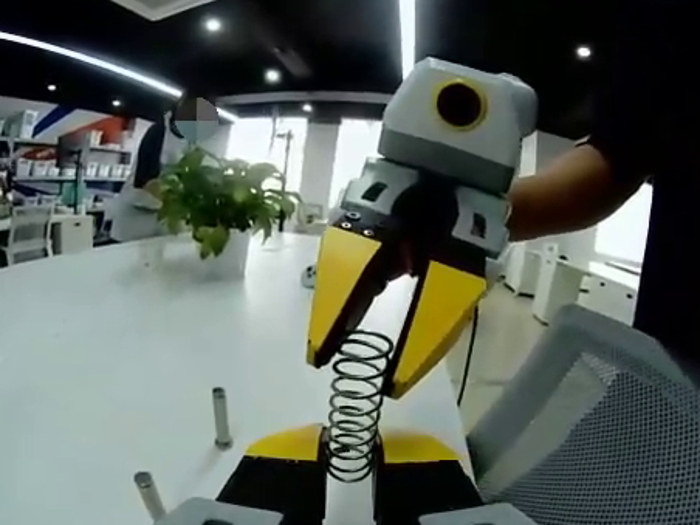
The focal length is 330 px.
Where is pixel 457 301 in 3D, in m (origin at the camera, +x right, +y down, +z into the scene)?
(0.034, 0.012, 0.098)

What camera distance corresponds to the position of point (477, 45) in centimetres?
277.7

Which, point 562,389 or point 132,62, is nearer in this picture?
point 562,389

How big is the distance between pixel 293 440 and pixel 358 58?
4476 mm

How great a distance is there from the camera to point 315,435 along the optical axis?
3.65 inches

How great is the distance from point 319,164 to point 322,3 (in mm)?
2891

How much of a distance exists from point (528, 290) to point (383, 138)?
15.647 ft

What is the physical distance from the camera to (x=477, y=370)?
82.89 inches

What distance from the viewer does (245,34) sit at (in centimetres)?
311.2

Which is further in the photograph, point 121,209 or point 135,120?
point 135,120

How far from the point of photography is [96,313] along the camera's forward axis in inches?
17.64

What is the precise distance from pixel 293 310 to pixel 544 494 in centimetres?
52.6

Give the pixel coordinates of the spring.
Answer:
(356, 400)

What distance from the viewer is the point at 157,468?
189 millimetres

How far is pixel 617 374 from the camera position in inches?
6.92

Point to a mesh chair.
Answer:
[626, 479]

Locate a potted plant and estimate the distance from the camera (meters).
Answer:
(223, 200), 0.744 meters

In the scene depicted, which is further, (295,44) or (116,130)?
(116,130)

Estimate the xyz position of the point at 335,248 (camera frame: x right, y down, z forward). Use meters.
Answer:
(-0.005, -0.005, 0.110)

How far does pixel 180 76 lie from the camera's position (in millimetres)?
3980
